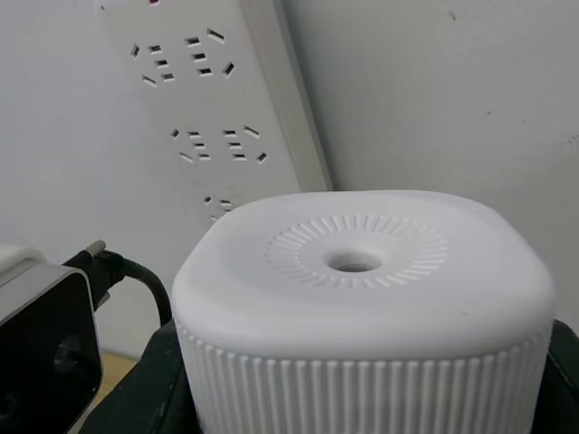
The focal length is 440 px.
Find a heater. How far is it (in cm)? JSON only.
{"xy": [362, 327], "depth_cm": 5.4}
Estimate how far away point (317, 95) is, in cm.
20.4
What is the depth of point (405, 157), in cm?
20.4
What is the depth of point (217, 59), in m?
0.17
